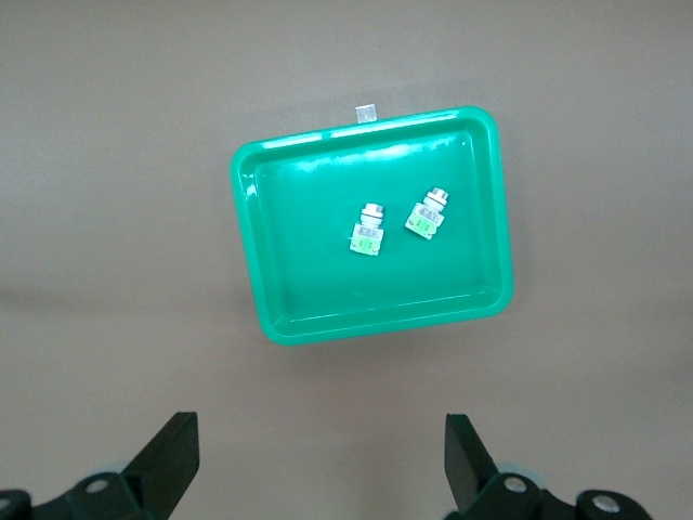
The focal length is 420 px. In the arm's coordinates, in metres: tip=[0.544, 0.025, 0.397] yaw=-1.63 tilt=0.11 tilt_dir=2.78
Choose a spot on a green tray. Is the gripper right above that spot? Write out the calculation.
Green tray: pixel (304, 186)
Spot straight below the gripper: (352, 253)
Offset right in the picture ~ -0.060 m
Offset up in the picture ~ 0.089 m
Picture right, in the arm's axes = (cos(yaw), sin(yaw)) = (cos(-1.63), sin(-1.63)) = (-0.059, -0.998)
Picture up, in the arm's axes = (-sin(yaw), cos(yaw)) = (0.998, -0.059)
Move = offset right * picture right + offset up * picture up = -0.060 * (-0.059, -0.998) + 0.089 * (0.998, -0.059) = (0.092, 0.055) m
New position = tip + move = (0.544, 0.025) + (0.092, 0.055) = (0.636, 0.080) m
Distance to move = sqrt(0.092**2 + 0.055**2) = 0.107 m
Lined up (within 0.02 m)? 0.107 >= 0.02, so no
